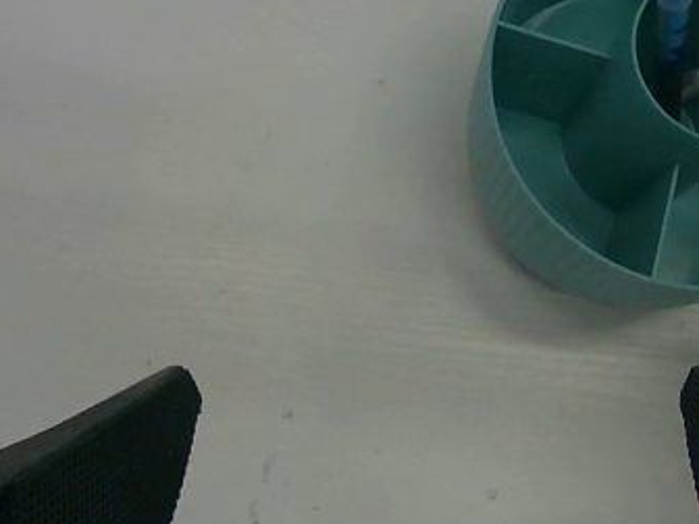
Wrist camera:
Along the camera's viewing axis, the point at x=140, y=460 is 131 mm out.
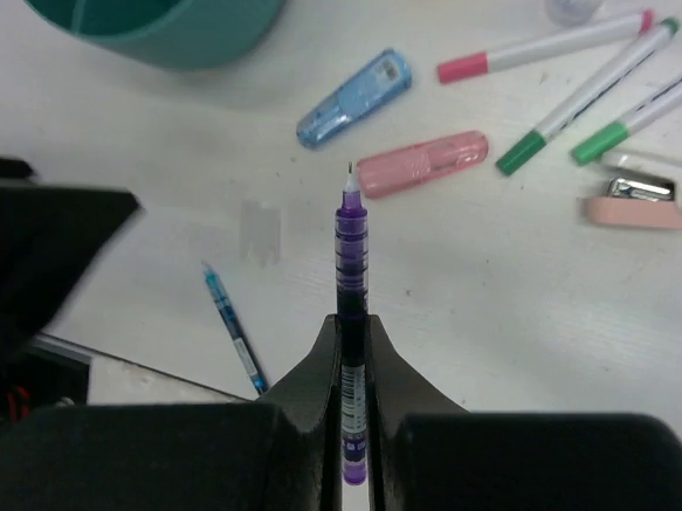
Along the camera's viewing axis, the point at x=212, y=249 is 352 mm out.
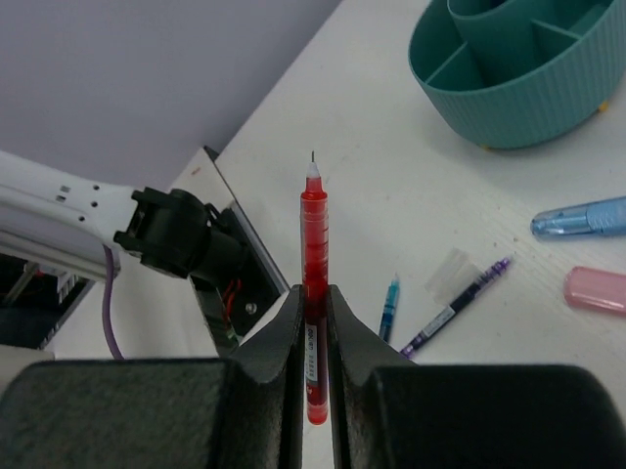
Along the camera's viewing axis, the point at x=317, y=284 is 136 mm out.
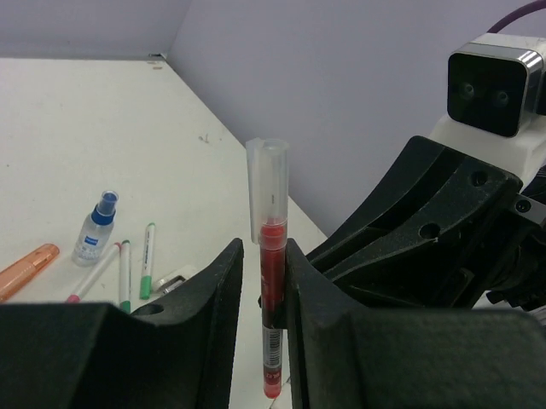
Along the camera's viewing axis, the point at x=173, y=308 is 77 mm out.
